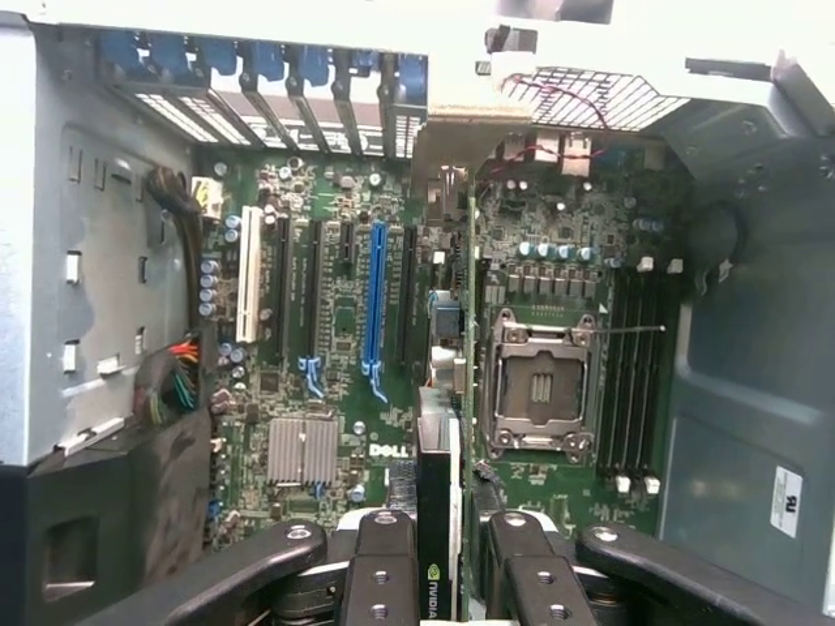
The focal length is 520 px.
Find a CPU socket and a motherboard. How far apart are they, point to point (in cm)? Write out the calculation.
CPU socket: at (535, 397), depth ≈ 34.8 cm
Motherboard: at (332, 283), depth ≈ 34.0 cm
Gap in the image plane ≈ 15.6 cm
Depth gap = 34.8 - 34.0 = 0.8 cm
Total distance = √(gap in the image plane² + depth gap²) = √(15.6² + 0.8²) = 15.6 cm
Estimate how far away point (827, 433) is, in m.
0.224
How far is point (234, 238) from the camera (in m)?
0.328
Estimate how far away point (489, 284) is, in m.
0.344
